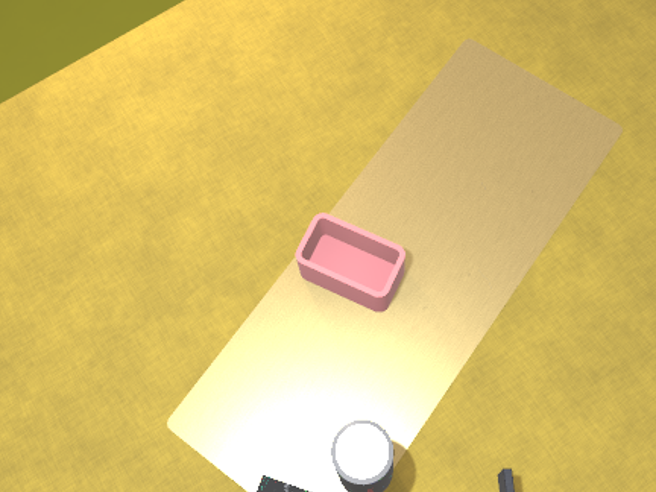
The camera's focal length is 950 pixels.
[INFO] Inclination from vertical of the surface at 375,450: 90 deg
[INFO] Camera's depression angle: 70 deg
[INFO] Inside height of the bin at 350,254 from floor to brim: 5.0 cm
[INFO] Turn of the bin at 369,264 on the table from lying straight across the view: 26 deg
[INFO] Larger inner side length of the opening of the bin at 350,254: 9.1 cm
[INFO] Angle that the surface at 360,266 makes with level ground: 0 deg
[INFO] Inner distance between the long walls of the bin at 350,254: 4.8 cm
